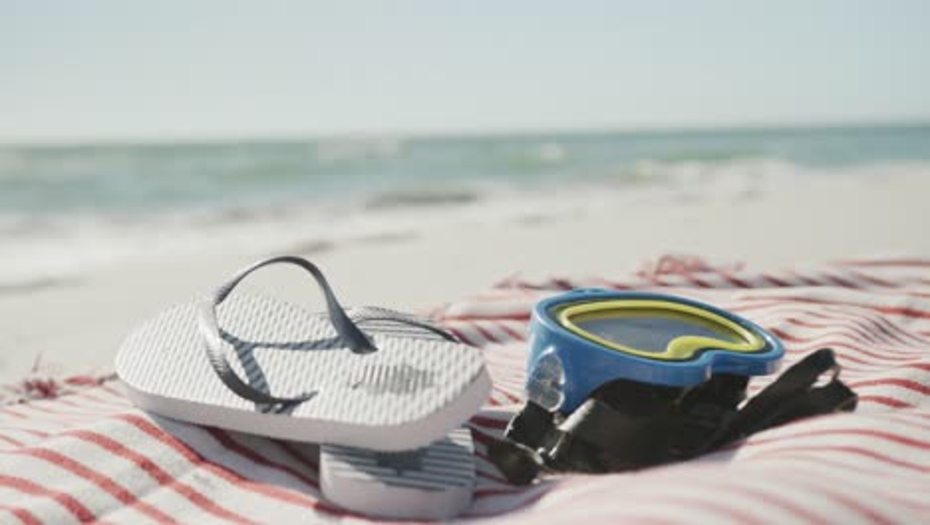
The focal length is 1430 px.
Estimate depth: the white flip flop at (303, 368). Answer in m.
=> Approximately 0.909 meters.
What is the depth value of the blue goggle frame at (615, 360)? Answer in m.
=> Approximately 0.882 meters.
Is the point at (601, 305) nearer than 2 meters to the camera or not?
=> Yes.
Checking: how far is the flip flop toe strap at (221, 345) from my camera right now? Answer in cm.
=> Approximately 91.6 centimeters.
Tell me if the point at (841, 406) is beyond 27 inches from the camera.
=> Yes.
